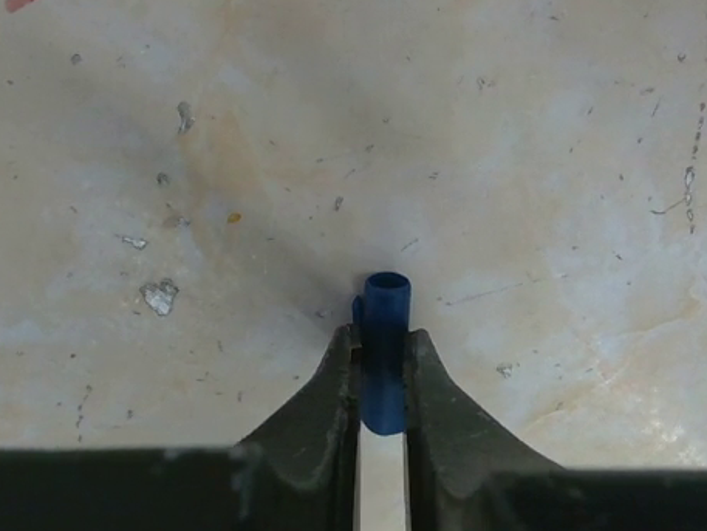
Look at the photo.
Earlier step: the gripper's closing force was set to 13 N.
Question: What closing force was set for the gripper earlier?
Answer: 13 N

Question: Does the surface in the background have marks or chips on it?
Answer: Yes, it has scattered scratches and chipped spots.

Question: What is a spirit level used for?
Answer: It is used to check whether a surface is perfectly horizontal or vertical.

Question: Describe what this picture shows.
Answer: A dark two-fingered gripper is around a small blue pen cap above a worn, beige surface with scuffs and chipped spots.

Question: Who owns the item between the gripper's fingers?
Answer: Can't tell from the photo.

